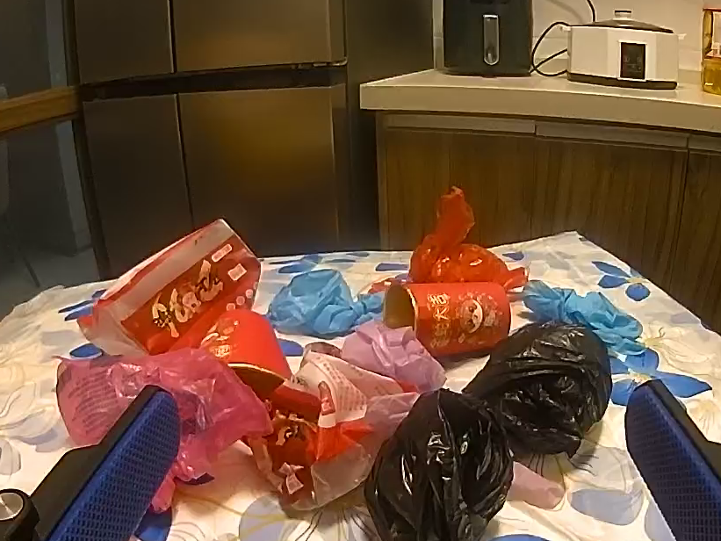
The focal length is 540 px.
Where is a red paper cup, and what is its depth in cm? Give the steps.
Position in the image: (453, 319)
Edge pixels: (447, 284), (447, 354)
Apparent size = 354 − 284 = 70 px
Real size ≈ 5.1 cm
Distance = focal length × real size / apparent size = 540 × 5.1 / 70 = 39.3 cm
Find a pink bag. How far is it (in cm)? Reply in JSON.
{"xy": [219, 414], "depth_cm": 25.2}
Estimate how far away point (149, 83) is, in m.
1.052
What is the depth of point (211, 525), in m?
0.249
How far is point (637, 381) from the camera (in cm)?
37.4
